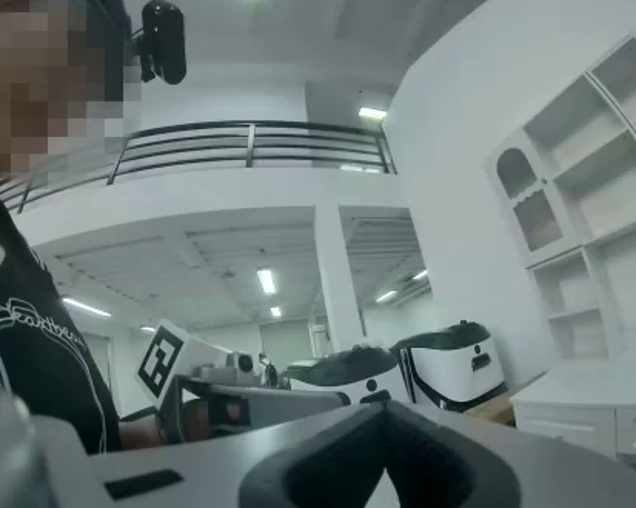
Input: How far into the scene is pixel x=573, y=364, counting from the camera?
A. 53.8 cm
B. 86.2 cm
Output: A
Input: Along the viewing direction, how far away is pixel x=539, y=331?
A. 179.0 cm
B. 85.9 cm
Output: B
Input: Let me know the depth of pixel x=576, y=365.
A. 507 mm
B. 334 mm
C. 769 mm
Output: A
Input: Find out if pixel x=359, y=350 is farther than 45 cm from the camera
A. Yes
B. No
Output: A
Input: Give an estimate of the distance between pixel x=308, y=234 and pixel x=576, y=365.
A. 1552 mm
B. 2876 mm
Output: B
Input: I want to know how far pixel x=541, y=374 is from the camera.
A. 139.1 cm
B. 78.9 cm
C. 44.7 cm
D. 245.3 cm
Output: B
